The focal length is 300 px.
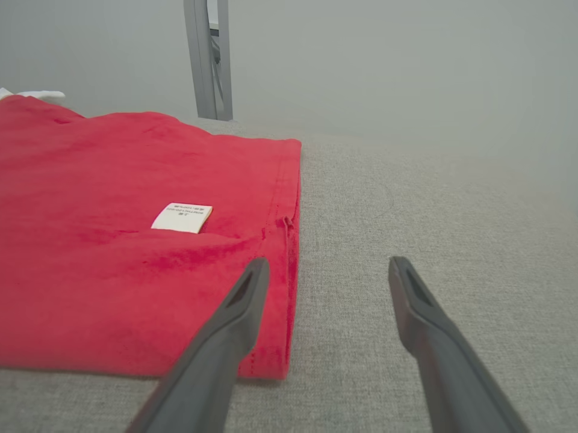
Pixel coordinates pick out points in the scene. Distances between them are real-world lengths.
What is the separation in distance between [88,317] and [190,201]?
0.10 metres

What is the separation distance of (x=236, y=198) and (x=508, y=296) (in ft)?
0.62

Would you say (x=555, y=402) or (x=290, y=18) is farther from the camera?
(x=290, y=18)

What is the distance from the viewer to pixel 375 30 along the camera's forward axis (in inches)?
20.82

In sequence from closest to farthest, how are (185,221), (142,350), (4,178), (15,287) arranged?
(142,350) < (15,287) < (185,221) < (4,178)

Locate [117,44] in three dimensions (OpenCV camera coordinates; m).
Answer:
(-0.305, -0.307, 0.585)

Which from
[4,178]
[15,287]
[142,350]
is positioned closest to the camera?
[142,350]

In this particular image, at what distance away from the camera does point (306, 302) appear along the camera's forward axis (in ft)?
0.50

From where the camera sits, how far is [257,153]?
270 millimetres

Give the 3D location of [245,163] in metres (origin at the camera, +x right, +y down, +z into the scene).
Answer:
(-0.034, -0.042, 0.253)

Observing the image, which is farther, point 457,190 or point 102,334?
point 457,190

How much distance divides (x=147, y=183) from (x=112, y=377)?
0.13 meters

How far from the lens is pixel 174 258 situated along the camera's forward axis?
15.1cm

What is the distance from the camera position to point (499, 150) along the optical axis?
2.032ft

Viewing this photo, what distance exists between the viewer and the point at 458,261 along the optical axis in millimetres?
191

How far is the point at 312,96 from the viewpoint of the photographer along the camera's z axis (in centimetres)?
61.1

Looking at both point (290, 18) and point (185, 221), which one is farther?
point (290, 18)

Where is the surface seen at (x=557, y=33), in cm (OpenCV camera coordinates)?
(47.1, -32.6, 48.2)

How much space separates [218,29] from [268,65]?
0.326ft

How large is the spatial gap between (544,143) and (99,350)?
818 mm

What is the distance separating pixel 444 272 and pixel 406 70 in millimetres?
502

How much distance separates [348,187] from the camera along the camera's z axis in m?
0.25

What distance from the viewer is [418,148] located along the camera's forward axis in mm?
345
